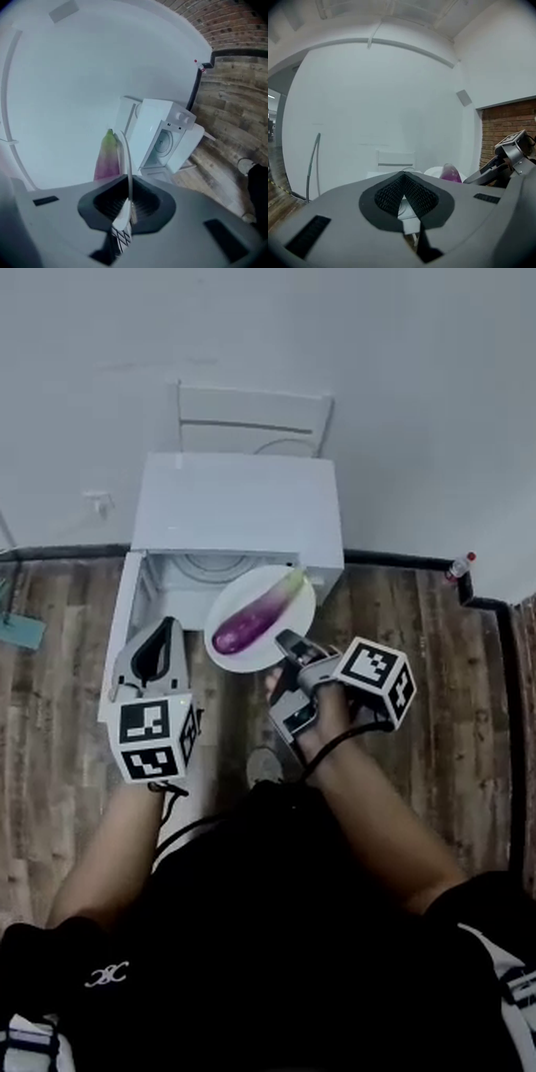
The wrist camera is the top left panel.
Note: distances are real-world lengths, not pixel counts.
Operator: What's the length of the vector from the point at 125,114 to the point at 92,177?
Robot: 34.6 in
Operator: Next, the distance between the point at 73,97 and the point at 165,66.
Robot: 32.1 in
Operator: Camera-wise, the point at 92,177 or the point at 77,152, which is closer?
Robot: the point at 77,152
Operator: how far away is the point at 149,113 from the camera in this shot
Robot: 18.7 in
